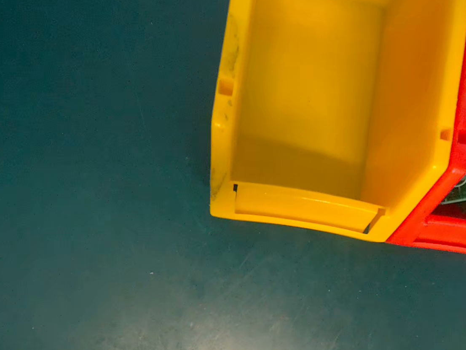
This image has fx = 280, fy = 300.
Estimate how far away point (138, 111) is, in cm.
20.3
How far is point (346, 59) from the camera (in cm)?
21.9
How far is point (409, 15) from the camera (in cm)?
18.6
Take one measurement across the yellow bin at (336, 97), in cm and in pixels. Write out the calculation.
Actual size ≈ 12.0 cm
Edges: (220, 65), (457, 96)
Size in the image = √((457 − 220)² + (96 − 65)²) = 239 px
